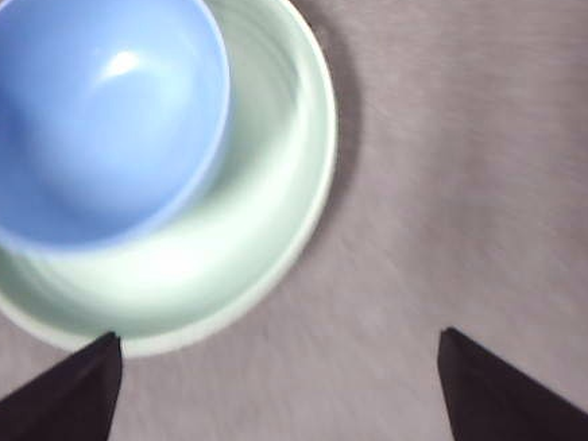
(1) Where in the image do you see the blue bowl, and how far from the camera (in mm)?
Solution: (86, 100), 328 mm
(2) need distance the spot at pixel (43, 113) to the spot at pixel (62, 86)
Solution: about 18 mm
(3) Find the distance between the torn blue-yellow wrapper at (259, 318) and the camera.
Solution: not found
